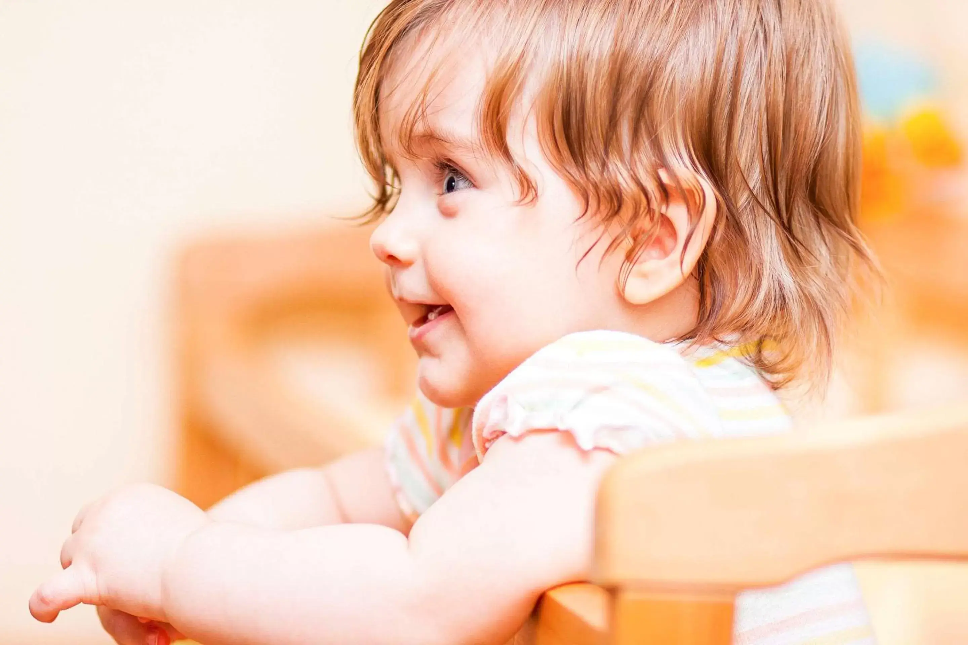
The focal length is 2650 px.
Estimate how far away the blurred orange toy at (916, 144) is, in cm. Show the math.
Edges: (870, 42), (875, 223)
Physical span ≈ 11.9 cm
Apparent span = √((875 - 870)² + (223 - 42)²) = 181 px
Depth = focal length · physical span / apparent span = 2650 · 11.9 / 181 = 174.2 cm
